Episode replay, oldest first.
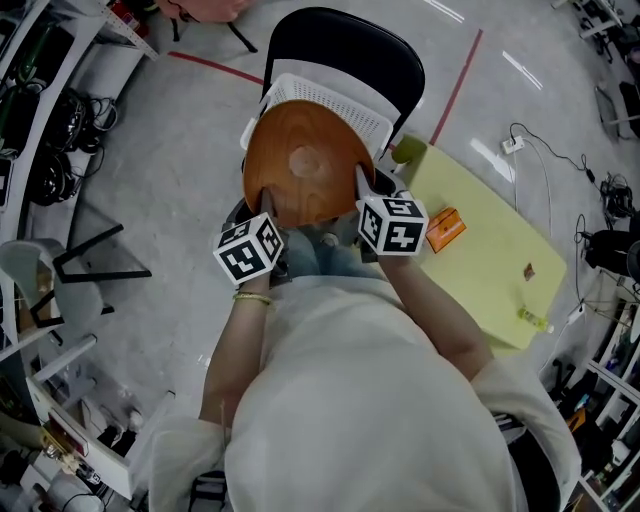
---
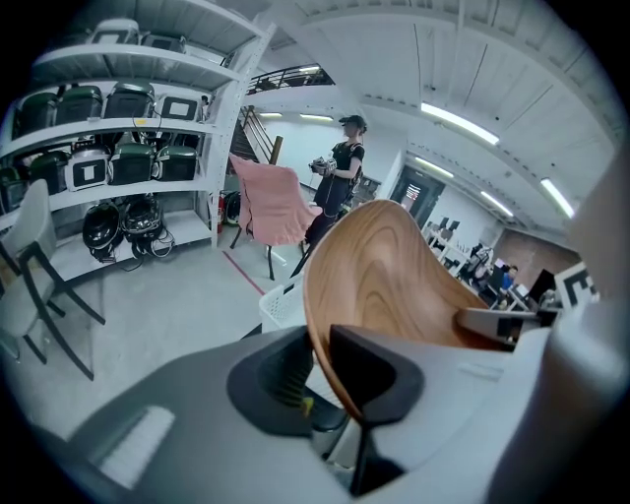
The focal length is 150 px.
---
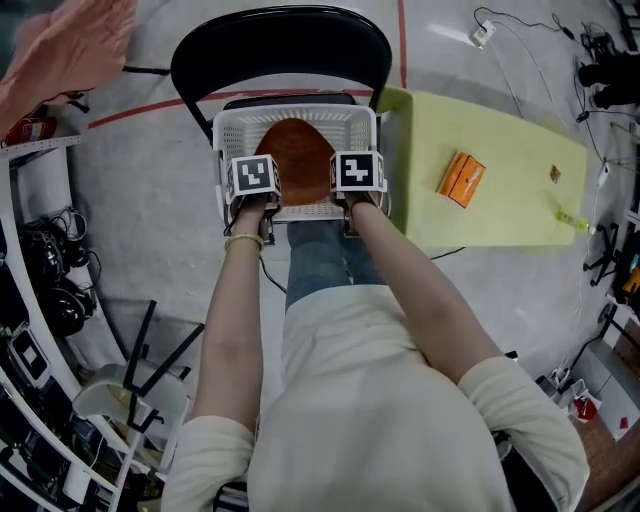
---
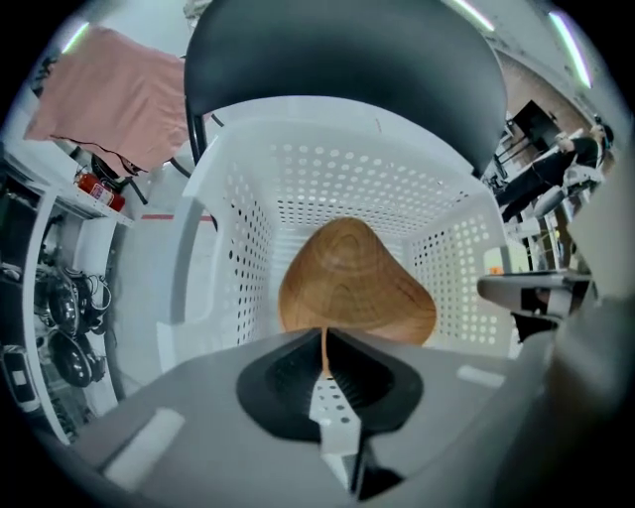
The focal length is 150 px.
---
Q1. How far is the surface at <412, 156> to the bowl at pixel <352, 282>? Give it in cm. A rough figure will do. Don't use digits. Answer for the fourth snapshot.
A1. twenty-two centimetres

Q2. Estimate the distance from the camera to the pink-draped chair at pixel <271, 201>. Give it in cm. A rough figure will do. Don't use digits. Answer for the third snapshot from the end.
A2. ninety centimetres

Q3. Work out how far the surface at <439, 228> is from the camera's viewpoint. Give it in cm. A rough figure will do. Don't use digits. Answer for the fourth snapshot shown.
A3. twenty-four centimetres

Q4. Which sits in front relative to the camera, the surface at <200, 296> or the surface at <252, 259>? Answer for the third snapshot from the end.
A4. the surface at <200, 296>

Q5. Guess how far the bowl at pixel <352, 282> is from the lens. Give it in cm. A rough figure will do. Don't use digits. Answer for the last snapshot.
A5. twenty-eight centimetres

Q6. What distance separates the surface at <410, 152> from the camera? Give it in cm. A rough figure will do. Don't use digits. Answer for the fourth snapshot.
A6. twelve centimetres

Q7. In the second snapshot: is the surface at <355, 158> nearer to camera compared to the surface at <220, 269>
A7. no

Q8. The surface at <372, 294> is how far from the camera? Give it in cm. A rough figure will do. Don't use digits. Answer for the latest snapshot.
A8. twenty-seven centimetres

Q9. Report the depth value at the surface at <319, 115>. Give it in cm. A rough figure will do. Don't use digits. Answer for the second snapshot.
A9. three hundred thirty-seven centimetres

